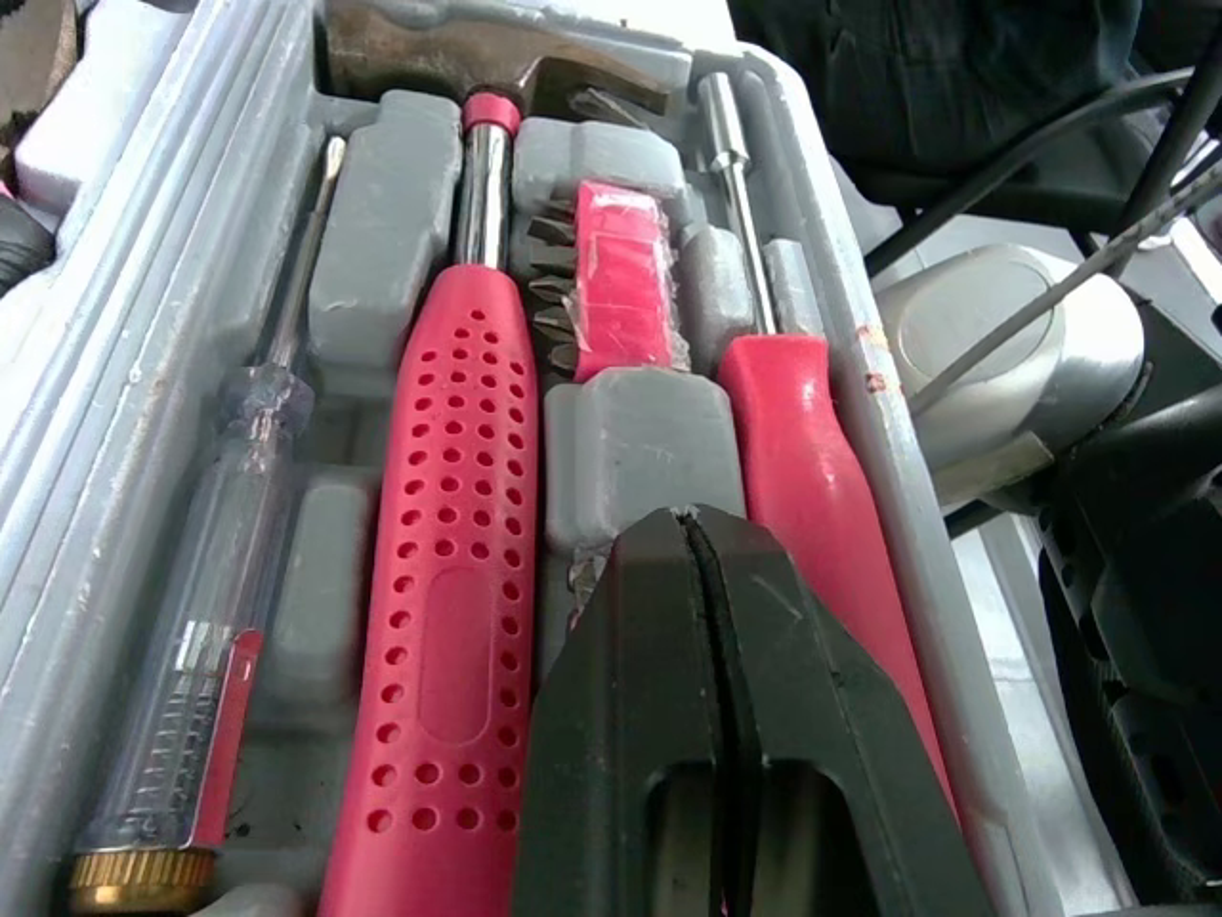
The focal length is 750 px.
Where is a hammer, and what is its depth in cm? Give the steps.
Position in the image: (548, 75)
Edge pixels: (327, 46), (654, 79)
Span in pixels = sqrt((654 - 327)^2 + (79 - 46)^2) = 329 px
Real span ≈ 6.9 cm
Distance from the camera = focal length * real span / span in pixels = 750 * 6.9 / 329 = 15.7 cm
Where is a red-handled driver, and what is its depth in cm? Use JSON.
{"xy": [426, 841], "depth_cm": 7.7}
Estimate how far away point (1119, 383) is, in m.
0.23
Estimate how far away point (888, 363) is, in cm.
13.1
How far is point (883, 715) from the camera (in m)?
0.06
